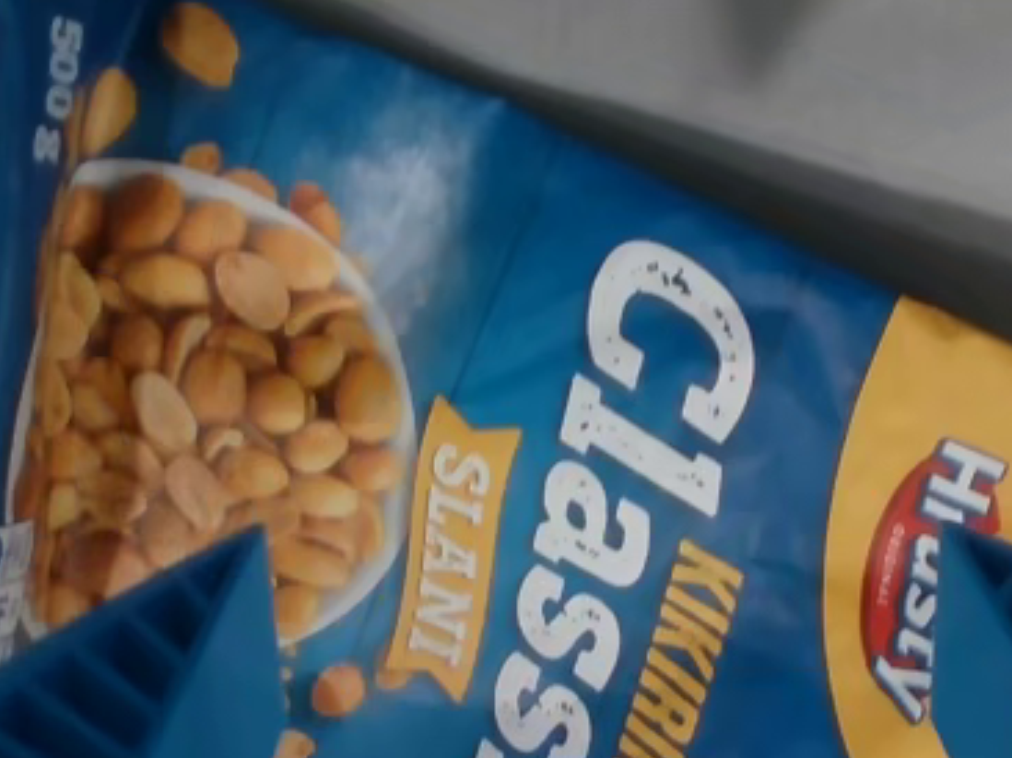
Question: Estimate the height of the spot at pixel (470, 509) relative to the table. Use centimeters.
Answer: 1.5

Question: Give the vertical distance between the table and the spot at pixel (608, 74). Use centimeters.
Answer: 0.0

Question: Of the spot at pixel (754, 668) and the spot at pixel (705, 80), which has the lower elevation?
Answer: spot at pixel (705, 80)

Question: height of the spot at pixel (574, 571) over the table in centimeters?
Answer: 1.6

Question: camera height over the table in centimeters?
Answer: 27.5

